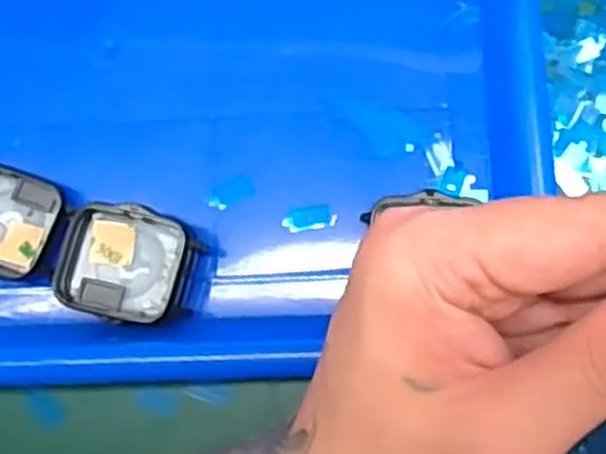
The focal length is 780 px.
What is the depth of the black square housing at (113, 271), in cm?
27.7
